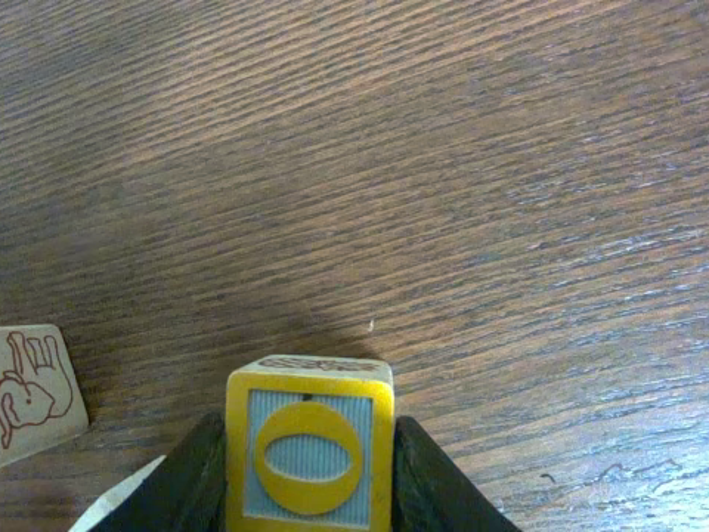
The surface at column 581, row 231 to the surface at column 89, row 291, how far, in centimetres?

12.5 cm.

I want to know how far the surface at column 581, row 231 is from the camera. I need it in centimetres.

11.5 cm.

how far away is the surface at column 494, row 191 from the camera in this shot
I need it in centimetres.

11.7 cm.

